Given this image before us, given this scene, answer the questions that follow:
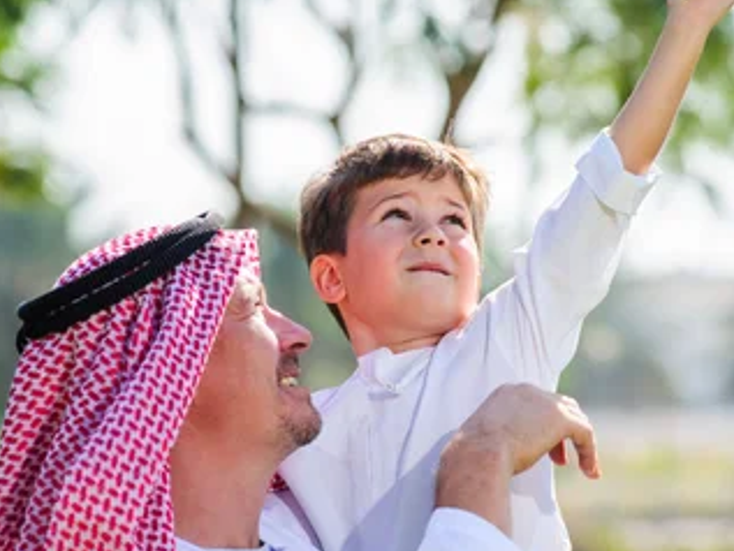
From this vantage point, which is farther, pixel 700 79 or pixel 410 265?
pixel 700 79

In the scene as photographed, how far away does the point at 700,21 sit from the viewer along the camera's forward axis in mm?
2692

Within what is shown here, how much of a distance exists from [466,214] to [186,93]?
7.75 m

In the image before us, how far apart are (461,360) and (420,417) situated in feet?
0.36

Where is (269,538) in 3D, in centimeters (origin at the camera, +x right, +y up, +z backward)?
(-15, -40, -286)

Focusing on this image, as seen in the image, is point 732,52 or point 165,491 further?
point 732,52

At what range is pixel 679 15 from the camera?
2703 millimetres

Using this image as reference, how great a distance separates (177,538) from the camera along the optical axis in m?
2.75

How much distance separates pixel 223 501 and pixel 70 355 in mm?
305

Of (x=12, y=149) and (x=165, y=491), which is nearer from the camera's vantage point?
(x=165, y=491)

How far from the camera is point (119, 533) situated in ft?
8.19

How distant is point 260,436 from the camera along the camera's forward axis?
273 centimetres

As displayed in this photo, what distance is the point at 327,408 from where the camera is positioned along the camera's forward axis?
298 centimetres

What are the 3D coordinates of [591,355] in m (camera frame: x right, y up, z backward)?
(8.29, -2.95, -69.58)

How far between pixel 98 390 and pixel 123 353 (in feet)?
0.22

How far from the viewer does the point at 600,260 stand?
2759 millimetres

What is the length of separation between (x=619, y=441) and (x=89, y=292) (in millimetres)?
70003

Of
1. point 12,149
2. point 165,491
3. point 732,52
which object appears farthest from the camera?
point 12,149

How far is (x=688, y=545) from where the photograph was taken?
484 inches

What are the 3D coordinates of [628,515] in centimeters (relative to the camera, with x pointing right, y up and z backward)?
(522, -479, -3755)

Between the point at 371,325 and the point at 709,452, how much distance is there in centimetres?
6468

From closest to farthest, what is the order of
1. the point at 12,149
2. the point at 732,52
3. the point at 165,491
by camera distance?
the point at 165,491
the point at 732,52
the point at 12,149

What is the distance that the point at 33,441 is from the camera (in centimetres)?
276
